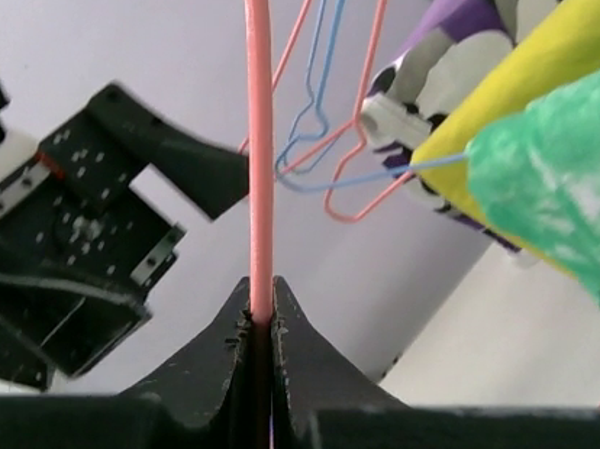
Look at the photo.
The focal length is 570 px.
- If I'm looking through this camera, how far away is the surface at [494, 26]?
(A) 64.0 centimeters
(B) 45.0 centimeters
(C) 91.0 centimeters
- B
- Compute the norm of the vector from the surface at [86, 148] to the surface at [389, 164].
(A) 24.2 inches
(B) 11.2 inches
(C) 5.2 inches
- B
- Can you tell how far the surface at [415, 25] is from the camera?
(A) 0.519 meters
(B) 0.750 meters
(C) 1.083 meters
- B
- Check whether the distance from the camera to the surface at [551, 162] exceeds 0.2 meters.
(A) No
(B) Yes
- B
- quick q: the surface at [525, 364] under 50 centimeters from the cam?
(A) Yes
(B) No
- B
